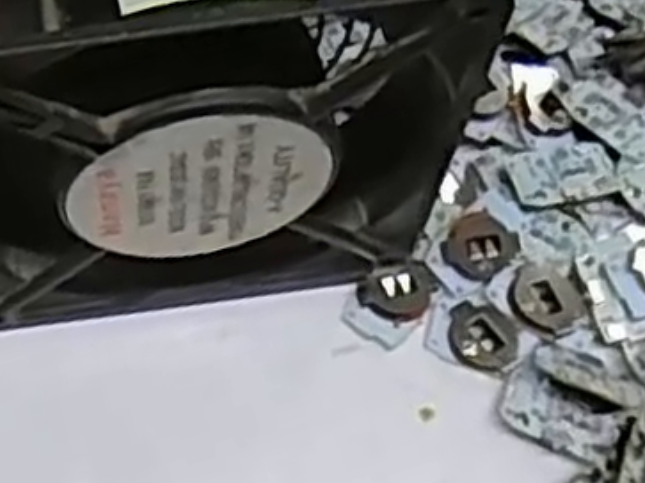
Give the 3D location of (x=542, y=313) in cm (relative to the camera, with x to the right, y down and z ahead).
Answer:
(5.8, 1.9, 33.7)

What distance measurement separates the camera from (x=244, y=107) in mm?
249

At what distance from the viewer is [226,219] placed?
28.5 centimetres

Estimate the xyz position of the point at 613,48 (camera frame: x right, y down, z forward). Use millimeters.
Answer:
(88, -59, 380)

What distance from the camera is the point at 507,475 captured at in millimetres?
320

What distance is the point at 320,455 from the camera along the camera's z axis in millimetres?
314

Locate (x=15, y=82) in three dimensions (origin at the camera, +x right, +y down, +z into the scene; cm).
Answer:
(-5.8, -3.0, 22.2)

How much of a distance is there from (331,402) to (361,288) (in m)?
0.033

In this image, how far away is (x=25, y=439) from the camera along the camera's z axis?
30.3 cm

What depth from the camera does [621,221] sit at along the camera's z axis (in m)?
0.350

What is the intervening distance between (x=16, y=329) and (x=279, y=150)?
97mm

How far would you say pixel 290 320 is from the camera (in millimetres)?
330

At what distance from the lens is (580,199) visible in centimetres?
35.3

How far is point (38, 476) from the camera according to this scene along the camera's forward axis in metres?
0.298
